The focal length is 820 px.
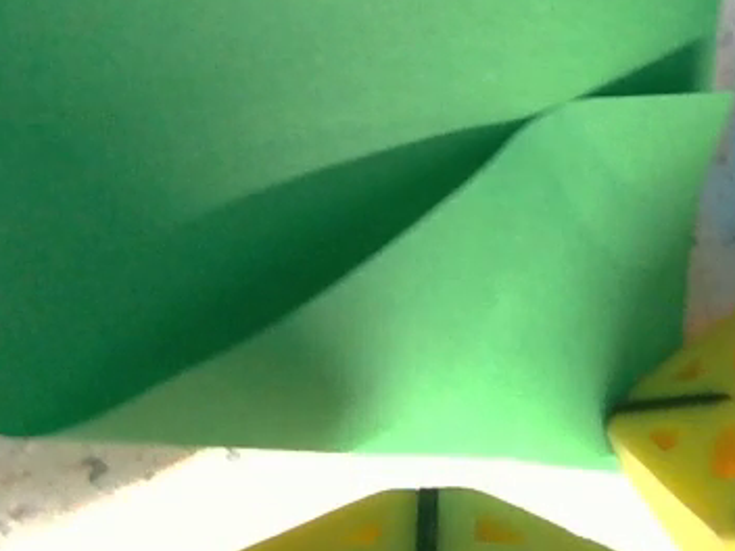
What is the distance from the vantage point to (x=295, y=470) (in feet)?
0.364

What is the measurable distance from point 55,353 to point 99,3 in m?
0.035

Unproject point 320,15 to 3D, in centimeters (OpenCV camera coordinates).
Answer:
(-0.5, -2.6, 8.0)

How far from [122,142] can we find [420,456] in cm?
6.7

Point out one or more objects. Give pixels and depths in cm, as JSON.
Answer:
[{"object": "green paper", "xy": [270, 49], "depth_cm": 7.9}]

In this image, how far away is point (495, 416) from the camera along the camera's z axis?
125mm

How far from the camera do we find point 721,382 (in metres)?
0.129

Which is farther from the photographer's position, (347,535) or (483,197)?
(483,197)

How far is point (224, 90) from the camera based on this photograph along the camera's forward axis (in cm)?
7.9

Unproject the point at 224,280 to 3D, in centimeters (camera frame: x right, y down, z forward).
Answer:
(-1.5, 0.0, 8.9)

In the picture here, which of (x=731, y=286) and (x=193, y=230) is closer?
(x=193, y=230)

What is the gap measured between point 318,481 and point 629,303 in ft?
0.184

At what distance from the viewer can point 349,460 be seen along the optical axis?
0.378 ft

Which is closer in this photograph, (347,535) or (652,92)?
(347,535)

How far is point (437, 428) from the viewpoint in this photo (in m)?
0.119

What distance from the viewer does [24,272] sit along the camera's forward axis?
78 mm

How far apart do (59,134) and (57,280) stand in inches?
0.58

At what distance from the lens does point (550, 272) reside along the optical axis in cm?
11.5
